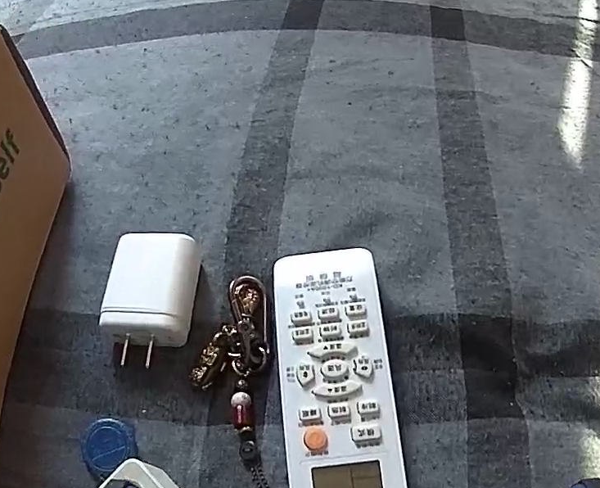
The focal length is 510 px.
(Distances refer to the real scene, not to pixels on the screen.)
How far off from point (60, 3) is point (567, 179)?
0.514 metres

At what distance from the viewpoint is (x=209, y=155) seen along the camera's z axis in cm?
31.0

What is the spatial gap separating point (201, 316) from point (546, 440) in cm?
17.8

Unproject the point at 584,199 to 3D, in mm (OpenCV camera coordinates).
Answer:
(172, -34, 274)

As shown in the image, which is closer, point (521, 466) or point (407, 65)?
point (521, 466)

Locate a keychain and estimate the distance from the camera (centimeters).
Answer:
[241, 343], 23.9 centimeters

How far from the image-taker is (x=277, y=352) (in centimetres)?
23.9

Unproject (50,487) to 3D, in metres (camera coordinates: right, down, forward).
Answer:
(-0.125, 0.110, 0.202)

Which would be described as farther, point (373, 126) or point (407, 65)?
point (407, 65)

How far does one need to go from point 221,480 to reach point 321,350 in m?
0.074

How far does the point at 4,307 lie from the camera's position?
23.2 cm

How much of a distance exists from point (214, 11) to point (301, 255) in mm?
275

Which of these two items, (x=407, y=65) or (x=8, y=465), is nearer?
(x=8, y=465)

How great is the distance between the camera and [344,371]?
214mm

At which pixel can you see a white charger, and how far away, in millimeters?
[151,294], 235 millimeters

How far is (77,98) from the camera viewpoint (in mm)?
359

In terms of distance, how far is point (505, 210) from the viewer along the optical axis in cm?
27.2

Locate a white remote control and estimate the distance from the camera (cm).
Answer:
(339, 400), 20.9 cm

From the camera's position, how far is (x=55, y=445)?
8.38 inches

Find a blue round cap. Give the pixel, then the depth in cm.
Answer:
(109,445), 21.2 cm

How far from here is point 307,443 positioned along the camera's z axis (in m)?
0.198
